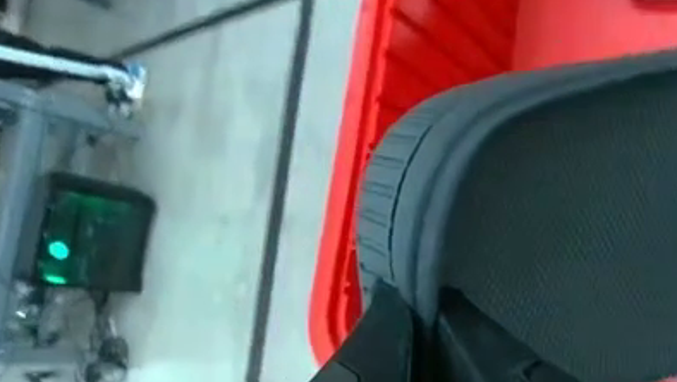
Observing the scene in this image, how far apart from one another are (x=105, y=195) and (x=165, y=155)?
335 mm

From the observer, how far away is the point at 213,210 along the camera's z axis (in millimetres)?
2336

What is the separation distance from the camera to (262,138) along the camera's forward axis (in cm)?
222.5

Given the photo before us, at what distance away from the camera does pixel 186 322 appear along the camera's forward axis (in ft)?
7.550

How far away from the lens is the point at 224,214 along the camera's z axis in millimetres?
2284

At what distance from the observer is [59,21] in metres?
3.930

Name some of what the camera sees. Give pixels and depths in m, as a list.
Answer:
- black slide (411, 233): 0.099 m

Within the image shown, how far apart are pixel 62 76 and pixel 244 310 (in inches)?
59.93

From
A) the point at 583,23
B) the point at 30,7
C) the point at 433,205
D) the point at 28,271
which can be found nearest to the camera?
the point at 433,205

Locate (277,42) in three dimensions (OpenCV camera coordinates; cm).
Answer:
(-24.1, -59.8, 230.1)

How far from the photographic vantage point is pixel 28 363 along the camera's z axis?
8.085 ft

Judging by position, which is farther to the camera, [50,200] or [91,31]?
[91,31]

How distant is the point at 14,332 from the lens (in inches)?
99.66

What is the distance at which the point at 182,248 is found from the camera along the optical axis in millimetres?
2433

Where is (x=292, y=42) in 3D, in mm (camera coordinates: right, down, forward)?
(-174, -581, 2231)

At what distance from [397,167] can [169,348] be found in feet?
8.008

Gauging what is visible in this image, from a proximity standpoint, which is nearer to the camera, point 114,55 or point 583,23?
point 583,23

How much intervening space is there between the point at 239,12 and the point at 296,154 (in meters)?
0.849
